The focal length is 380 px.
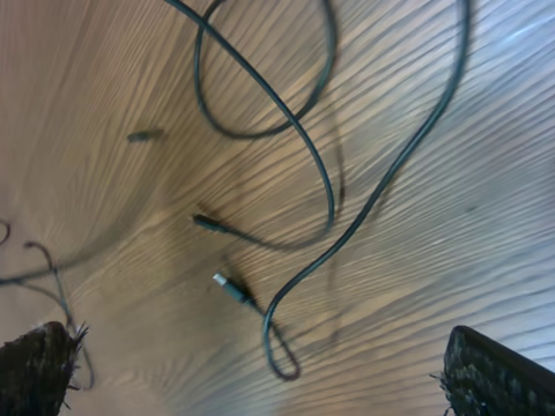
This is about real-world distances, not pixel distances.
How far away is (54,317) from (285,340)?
2.001 ft

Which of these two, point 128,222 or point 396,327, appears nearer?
point 396,327

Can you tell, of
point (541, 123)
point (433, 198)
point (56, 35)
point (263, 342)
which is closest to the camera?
point (541, 123)

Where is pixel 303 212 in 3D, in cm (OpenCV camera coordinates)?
(2.0, 0.3, 29.7)

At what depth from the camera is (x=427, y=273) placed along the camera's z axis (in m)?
0.25

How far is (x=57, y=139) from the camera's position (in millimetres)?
506

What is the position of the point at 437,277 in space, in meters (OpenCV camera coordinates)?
(0.105, 0.046, 0.249)

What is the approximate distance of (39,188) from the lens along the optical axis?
1.951 ft

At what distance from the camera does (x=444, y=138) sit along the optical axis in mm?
221

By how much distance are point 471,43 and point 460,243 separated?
0.11 m

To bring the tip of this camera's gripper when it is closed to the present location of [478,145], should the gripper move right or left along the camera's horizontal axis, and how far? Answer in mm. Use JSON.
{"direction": "right", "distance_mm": 115}

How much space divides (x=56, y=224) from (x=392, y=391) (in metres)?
0.56

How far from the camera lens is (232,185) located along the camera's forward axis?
0.33m

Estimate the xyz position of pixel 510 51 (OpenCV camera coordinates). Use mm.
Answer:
(117, -79, 191)

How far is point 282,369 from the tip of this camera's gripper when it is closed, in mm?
301

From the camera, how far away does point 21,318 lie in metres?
0.91

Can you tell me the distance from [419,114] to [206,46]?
0.590 feet

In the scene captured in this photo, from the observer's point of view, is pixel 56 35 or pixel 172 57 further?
pixel 56 35

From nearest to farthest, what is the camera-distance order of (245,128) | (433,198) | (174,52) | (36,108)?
(433,198)
(245,128)
(174,52)
(36,108)

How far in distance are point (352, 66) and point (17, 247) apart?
0.80 m

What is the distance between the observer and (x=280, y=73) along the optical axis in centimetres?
27.1

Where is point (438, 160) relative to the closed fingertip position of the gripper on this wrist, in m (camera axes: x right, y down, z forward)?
(0.100, -0.063, 0.132)

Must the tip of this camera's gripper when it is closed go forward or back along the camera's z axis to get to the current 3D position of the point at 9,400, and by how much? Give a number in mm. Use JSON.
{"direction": "back", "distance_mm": 22}

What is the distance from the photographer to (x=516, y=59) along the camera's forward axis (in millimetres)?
191

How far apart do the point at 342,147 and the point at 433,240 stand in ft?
0.28

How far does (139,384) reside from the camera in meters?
0.59
